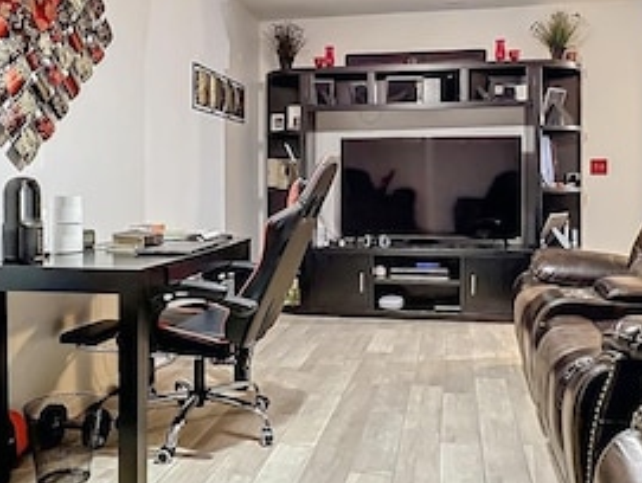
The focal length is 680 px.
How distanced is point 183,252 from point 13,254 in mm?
588

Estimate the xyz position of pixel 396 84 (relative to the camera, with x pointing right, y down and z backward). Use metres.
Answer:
(0.58, -1.21, -5.06)

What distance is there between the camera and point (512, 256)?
15.7 feet

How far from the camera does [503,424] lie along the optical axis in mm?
2821

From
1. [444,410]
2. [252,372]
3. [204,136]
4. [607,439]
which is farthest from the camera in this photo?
[204,136]

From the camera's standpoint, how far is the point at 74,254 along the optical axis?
2.53 meters

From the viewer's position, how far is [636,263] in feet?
10.6

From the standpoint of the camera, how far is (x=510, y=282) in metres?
4.82

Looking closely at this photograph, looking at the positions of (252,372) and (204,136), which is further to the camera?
(204,136)

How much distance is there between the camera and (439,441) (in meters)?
2.64

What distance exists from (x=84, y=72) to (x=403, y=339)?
2.52 meters

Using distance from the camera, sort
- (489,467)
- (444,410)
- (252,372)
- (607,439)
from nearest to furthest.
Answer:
(607,439), (489,467), (444,410), (252,372)

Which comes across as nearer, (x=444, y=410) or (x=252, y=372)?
(x=444, y=410)

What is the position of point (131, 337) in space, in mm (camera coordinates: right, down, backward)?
(-592, 294, -2139)

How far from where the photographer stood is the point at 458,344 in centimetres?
419

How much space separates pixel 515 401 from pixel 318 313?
2.14m

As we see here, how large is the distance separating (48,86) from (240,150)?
2469 mm

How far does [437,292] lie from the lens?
16.4ft

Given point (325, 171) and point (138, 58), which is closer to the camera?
point (325, 171)

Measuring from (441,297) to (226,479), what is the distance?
297cm

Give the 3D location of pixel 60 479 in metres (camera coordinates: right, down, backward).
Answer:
(-0.87, 0.78, -2.31)

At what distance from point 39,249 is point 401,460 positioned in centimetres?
150

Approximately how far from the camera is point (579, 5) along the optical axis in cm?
493
